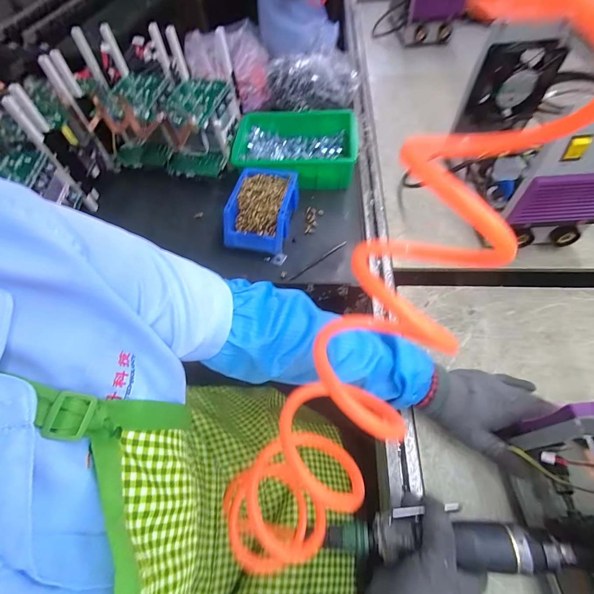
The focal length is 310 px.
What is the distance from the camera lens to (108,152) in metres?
0.699

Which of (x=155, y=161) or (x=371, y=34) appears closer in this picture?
(x=155, y=161)

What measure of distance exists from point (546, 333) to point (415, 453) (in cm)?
27.5

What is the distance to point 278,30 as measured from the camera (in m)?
1.309

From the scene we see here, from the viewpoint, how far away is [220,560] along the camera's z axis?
0.365 meters

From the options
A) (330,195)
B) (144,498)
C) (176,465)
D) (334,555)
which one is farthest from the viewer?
(330,195)

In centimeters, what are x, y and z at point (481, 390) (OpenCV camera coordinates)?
(22.2, 11.3, 37.4)

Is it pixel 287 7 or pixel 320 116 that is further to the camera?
pixel 287 7

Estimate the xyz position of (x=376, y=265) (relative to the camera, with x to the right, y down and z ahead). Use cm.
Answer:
(14.4, -5.7, 56.1)

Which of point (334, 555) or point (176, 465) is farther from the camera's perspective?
point (334, 555)

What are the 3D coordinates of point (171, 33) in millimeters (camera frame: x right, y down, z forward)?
(-244, -516, 607)

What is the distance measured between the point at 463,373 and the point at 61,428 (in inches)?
16.87

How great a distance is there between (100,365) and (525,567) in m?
0.401

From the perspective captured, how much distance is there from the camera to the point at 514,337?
0.464 m

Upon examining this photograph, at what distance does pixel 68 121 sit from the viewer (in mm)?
601

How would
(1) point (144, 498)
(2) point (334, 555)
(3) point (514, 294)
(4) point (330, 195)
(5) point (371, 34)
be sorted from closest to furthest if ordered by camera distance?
(1) point (144, 498)
(2) point (334, 555)
(3) point (514, 294)
(4) point (330, 195)
(5) point (371, 34)

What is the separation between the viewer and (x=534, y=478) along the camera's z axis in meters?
0.363

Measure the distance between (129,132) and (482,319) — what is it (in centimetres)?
79.5

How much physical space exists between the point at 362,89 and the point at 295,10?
0.706 m

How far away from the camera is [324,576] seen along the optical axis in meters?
0.393

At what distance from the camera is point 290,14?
123.6 centimetres

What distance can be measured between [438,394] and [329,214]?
0.372 metres

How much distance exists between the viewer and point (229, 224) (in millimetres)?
546
